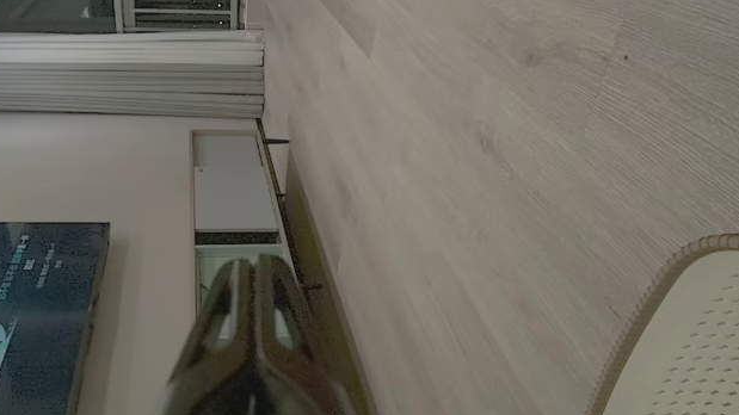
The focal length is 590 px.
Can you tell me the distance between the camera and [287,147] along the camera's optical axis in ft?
10.649

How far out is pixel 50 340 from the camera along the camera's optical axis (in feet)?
6.616

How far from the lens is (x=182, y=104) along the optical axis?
13.355 feet

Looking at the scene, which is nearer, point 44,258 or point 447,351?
point 447,351

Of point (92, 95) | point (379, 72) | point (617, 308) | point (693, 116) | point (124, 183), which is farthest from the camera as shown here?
point (92, 95)

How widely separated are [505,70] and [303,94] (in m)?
1.815

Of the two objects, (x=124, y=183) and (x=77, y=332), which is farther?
(x=124, y=183)

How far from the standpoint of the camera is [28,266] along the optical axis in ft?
7.698

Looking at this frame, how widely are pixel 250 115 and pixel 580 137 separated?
3.561 m

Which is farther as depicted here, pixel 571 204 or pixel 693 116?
pixel 571 204

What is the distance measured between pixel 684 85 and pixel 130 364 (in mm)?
1989

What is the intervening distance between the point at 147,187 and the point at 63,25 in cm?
192.7

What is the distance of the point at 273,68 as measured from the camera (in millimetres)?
3666

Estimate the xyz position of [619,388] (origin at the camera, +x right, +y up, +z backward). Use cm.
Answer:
(20.4, -15.1, -55.5)

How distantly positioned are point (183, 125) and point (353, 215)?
8.225 feet

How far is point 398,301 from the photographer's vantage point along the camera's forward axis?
1567 mm

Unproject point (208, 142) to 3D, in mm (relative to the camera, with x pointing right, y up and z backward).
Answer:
(-781, 312, -2825)

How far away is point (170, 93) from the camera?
402.1 cm

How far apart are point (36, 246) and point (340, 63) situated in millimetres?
1605

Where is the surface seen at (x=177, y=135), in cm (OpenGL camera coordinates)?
(-128.5, 47.8, -385.8)

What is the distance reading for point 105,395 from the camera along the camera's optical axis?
195.6cm

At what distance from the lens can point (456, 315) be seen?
48.49 inches

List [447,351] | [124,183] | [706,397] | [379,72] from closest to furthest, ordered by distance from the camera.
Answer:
[706,397], [447,351], [379,72], [124,183]
